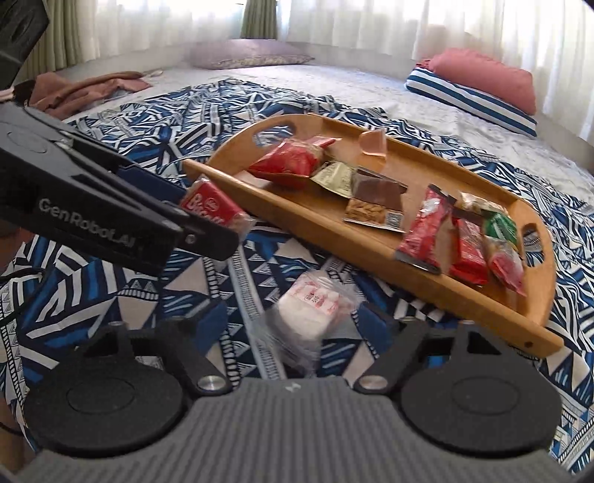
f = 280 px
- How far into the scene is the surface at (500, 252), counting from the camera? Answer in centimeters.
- Looks like 18.2 cm.
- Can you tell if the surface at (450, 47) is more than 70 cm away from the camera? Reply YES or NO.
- YES.
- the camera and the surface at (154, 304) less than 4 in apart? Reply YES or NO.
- NO.
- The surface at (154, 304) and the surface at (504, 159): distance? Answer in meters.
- They're about 0.708 m apart.
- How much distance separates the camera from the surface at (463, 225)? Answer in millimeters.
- 226 mm from the camera.
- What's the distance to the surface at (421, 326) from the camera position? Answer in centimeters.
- Approximately 8.4 cm.
